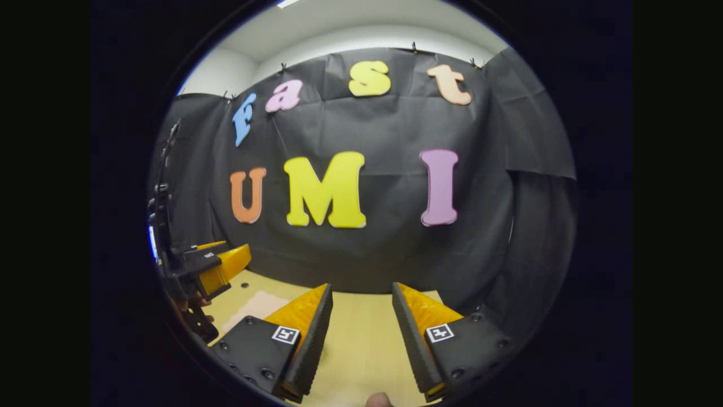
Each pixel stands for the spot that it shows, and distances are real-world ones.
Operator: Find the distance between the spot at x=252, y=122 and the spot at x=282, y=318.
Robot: Approximately 1127 mm
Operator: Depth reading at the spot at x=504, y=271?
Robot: Approximately 703 mm
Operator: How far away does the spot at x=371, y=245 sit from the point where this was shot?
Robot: Approximately 726 mm
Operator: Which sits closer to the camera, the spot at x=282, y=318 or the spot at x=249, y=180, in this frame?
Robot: The spot at x=282, y=318
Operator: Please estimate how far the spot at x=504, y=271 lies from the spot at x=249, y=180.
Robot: Approximately 1429 mm
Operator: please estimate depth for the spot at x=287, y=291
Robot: Approximately 845 mm
